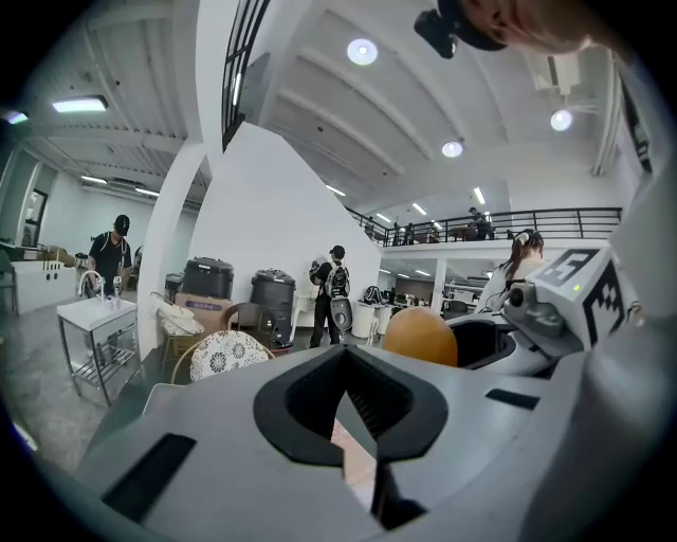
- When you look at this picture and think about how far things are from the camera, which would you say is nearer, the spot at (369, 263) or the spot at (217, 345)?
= spot at (217, 345)
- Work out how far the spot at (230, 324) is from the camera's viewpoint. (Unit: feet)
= 4.6
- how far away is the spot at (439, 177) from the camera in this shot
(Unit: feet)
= 14.9
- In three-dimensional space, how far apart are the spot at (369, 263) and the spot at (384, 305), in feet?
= 3.4
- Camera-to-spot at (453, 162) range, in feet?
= 13.3
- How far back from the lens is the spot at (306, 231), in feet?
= 9.2
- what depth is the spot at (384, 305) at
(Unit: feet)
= 11.4
